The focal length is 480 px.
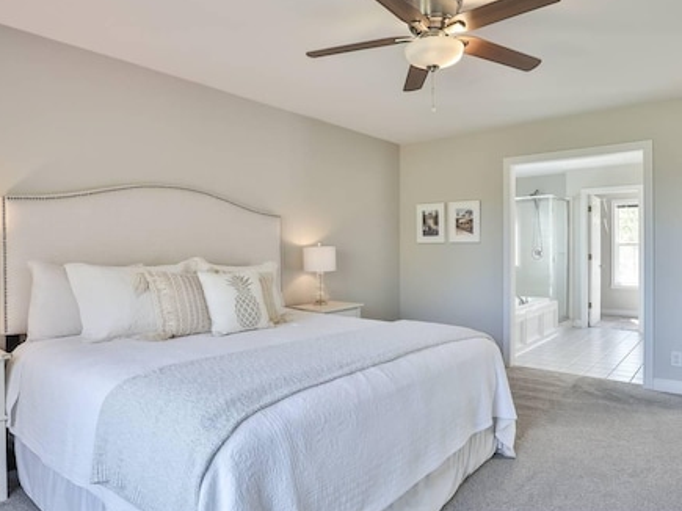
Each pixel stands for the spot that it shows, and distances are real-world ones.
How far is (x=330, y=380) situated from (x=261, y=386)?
0.88 feet

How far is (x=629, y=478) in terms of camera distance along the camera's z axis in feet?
7.68

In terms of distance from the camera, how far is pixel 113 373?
1.88m

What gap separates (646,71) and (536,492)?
2.76 meters

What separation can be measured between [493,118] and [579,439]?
279cm

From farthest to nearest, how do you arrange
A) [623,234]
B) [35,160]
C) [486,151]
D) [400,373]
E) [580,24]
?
[623,234] > [486,151] > [35,160] > [580,24] > [400,373]

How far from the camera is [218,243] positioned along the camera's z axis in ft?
12.0

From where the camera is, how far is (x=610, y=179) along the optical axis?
259 inches

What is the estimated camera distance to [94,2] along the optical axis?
2.43m

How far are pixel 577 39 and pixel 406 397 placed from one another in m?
2.21

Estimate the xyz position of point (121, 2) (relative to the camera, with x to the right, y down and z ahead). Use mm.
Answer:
(-1046, -1219, 2421)

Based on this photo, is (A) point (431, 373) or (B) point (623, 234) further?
(B) point (623, 234)

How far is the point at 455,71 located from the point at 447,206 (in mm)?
2009

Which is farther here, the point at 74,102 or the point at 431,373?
the point at 74,102

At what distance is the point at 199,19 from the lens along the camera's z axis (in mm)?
2563

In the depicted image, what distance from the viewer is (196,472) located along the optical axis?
1.31 m

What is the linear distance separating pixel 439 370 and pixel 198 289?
58.0 inches

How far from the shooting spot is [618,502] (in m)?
2.13

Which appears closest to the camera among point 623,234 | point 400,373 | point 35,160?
point 400,373

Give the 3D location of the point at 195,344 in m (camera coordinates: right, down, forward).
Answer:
(-0.71, 0.44, 2.41)

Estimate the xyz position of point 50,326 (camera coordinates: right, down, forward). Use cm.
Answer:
(-151, 38, 265)

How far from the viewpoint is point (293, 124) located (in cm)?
426

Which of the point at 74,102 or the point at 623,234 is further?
the point at 623,234
